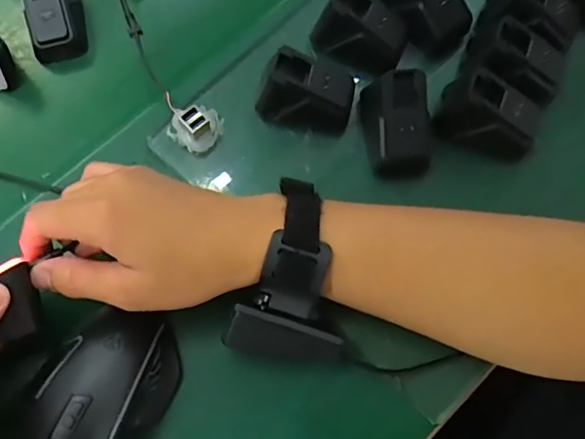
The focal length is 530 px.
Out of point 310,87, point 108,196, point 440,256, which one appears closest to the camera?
point 108,196

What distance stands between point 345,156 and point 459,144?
0.079m

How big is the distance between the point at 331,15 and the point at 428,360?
23.9 cm

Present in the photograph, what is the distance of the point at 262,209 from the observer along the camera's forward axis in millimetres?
308

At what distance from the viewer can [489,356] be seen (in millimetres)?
327

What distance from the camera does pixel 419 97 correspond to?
1.184 feet

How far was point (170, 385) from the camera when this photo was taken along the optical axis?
0.333 m

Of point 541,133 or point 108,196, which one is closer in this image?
point 108,196

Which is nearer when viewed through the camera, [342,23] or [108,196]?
[108,196]

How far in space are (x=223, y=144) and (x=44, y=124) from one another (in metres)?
0.151

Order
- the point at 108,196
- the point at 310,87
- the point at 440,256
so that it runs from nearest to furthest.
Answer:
the point at 108,196
the point at 440,256
the point at 310,87

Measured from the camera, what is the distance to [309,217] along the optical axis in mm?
309

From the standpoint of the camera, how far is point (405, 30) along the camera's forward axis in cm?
40.7

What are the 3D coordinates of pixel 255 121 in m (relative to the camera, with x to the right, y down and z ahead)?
(-0.028, -0.072, 0.392)

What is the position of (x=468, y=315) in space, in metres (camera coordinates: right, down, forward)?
(0.104, 0.056, 0.324)

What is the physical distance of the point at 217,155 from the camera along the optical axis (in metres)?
0.380

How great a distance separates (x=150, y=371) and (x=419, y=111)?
0.240 meters

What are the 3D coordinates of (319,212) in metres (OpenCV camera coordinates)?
(0.015, -0.004, 0.313)

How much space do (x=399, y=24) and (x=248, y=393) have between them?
11.01 inches

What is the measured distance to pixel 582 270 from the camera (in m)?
0.302

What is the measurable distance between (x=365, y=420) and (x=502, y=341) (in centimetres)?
9.6

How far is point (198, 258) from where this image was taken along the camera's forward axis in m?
0.293

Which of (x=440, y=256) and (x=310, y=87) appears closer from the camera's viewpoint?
(x=440, y=256)
